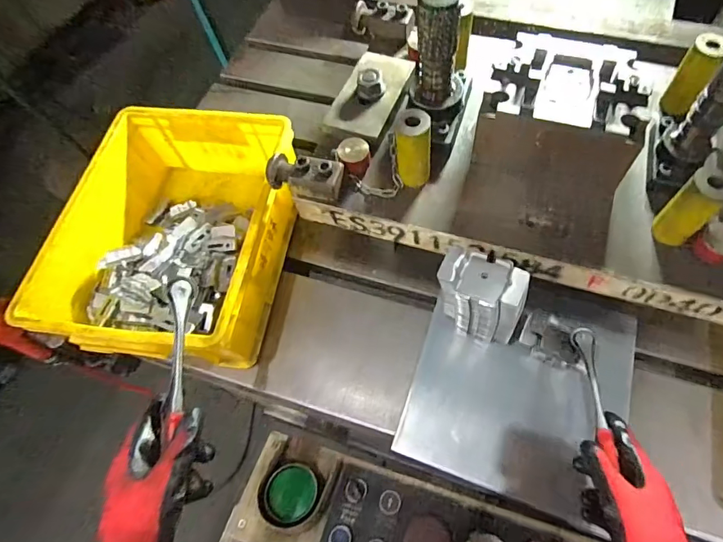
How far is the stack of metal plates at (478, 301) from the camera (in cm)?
53.1
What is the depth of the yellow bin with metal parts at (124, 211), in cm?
62.3
